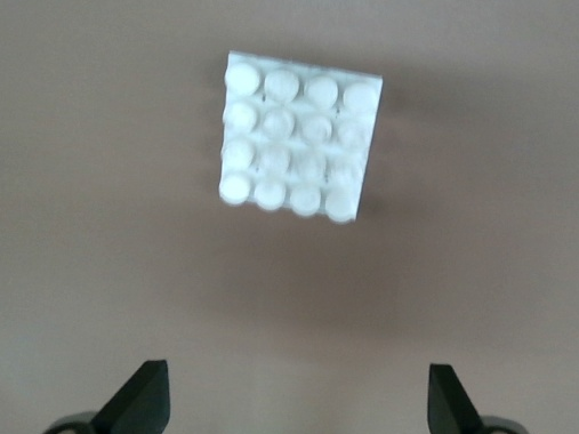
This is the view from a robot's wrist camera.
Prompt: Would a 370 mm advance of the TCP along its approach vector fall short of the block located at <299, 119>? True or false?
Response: false

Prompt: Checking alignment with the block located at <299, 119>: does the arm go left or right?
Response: left

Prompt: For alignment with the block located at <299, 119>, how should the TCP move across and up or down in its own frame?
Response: left 14 mm, then up 113 mm

